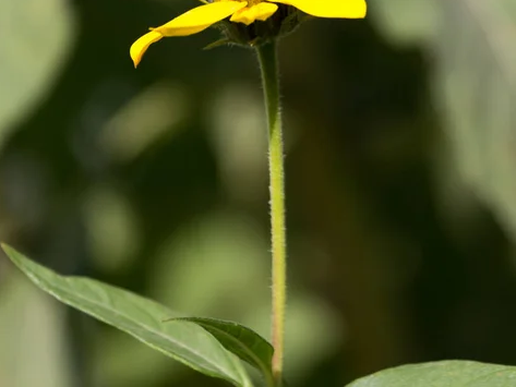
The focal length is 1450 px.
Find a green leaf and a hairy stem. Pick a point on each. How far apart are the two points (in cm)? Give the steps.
Green leaf: pixel (239, 341), depth ≈ 23.9 cm
Hairy stem: pixel (274, 198), depth ≈ 24.7 cm
Offset across the image ≈ 2.3 cm
Depth offset = 24.7 - 23.9 = 0.8 cm
Total distance = sqrt(offset across the image^2 + depth offset^2) = sqrt(2.3^2 + 0.8^2) = 2.4 cm
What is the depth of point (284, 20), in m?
0.26
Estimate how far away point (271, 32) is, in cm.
25.9
